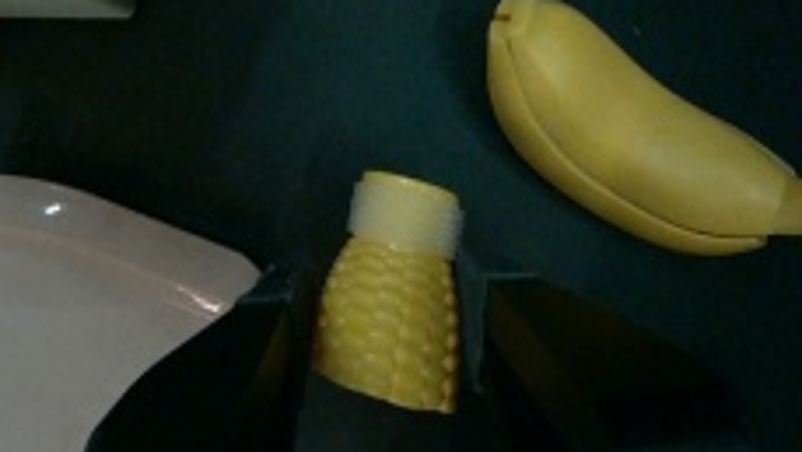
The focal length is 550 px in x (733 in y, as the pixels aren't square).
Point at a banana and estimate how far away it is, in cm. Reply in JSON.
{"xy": [635, 117], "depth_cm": 13.7}
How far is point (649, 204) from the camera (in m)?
0.143
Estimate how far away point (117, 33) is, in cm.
16.6
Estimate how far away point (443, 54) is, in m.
0.165
